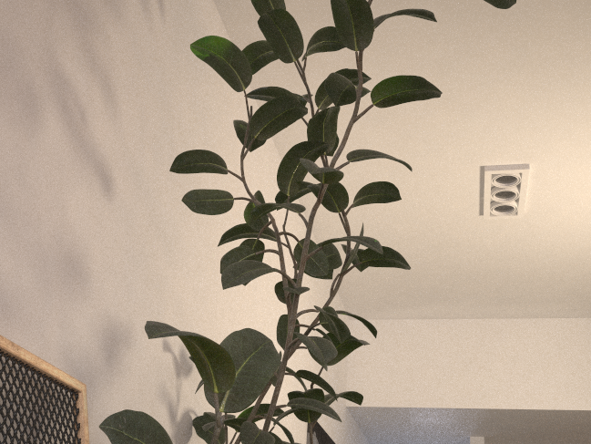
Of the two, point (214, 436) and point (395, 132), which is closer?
point (214, 436)

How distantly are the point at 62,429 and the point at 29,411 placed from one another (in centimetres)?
34

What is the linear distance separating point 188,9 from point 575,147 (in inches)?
93.9

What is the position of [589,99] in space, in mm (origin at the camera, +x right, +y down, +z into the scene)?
(1485, -611, 4175)

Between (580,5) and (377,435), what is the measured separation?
5623 mm

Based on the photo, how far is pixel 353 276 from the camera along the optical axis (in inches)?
256

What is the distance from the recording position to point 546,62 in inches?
155

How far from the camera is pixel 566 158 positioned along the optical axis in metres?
4.69

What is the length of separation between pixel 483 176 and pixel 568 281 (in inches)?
73.3

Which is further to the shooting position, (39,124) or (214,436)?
(39,124)

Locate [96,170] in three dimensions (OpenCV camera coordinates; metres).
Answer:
(-0.60, -0.15, 2.44)

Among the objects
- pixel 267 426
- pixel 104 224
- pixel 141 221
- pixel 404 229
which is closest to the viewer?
pixel 267 426

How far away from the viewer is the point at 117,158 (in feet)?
8.50

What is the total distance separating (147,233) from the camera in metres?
2.81

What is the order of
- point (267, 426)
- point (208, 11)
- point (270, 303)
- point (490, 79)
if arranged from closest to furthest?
point (267, 426)
point (208, 11)
point (490, 79)
point (270, 303)

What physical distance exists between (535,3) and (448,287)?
336cm

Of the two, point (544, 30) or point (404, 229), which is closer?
point (544, 30)

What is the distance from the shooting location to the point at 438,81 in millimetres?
4112

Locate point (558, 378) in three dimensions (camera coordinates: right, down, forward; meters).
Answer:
(2.26, 1.34, 6.85)

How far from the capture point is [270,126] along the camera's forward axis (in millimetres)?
2511

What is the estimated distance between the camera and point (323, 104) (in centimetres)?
284

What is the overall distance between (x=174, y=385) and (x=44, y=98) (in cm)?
127

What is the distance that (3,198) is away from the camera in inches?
76.3
